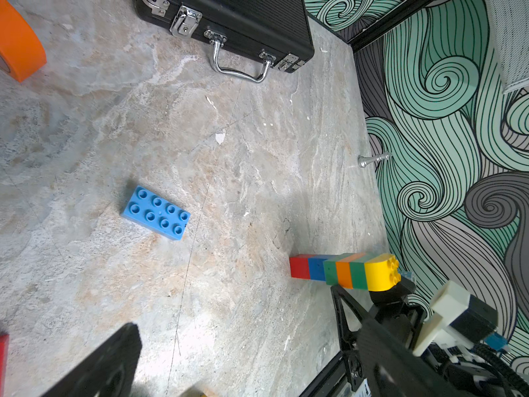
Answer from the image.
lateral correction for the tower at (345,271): Right: 12.7cm.
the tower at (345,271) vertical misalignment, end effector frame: Down: 12.3cm.
